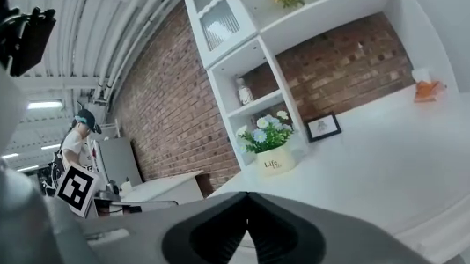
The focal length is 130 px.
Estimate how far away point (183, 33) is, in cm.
107.6
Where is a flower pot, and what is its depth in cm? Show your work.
Pixel: (274, 162)
Endpoints: (257, 167), (292, 156)
Size in the image = √((292 - 257)² + (167 - 156)²) = 37 px
Real size ≈ 11.3 cm
Distance from the camera = focal length × real size / size in the image = 130 × 11.3 / 37 = 39.7 cm
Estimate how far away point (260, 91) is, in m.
0.818
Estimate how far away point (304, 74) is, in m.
0.706
